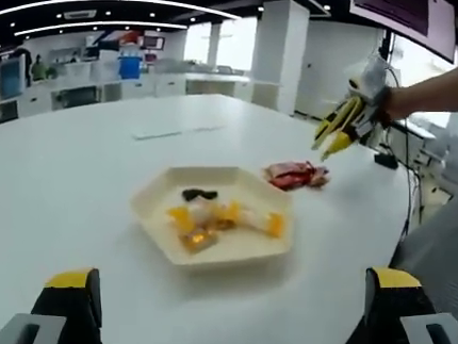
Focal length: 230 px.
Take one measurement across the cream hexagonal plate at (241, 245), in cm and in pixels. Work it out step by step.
True span ≈ 20.1 cm
Opposite edges: (137, 217), (292, 217)
Span in the image = 292 − 137 = 155 px
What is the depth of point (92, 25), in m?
4.71
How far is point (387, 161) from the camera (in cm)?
59.9
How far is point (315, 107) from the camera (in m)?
4.71
